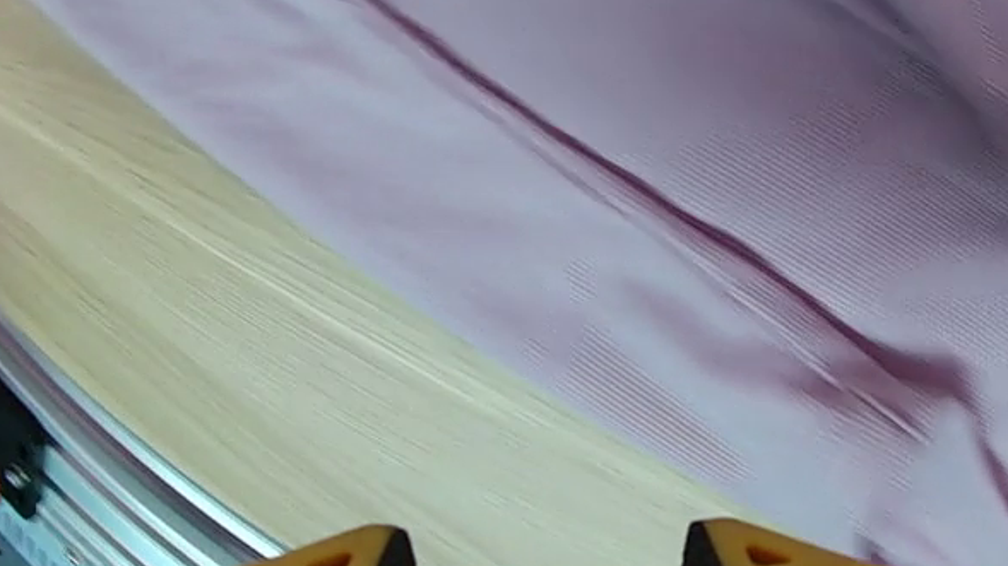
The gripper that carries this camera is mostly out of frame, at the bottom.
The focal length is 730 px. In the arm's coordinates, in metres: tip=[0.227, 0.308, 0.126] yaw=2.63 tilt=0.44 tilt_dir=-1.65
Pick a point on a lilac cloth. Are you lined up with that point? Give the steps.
Lilac cloth: at (675, 60)
Spot straight below the gripper: (629, 337)
Offset right in the image ≈ 0.012 m
Offset up in the image ≈ 0.078 m
Image right, in the arm's axes = (cos(yaw), sin(yaw)) = (cos(2.63), sin(2.63)) = (-0.872, 0.490)
Image up, in the arm's axes = (-sin(yaw), cos(yaw)) = (-0.490, -0.872)
Move = offset right * image right + offset up * image up = 0.012 * (-0.872, 0.490) + 0.078 * (-0.490, -0.872) = (-0.049, -0.062) m
Goal = tip + move = (0.227, 0.308) + (-0.049, -0.062) = (0.178, 0.246) m
Distance to move = sqrt((-0.049)^2 + (-0.062)^2) = 0.079 m
Lined up (within 0.02 m)? 0.079 >= 0.02, so no
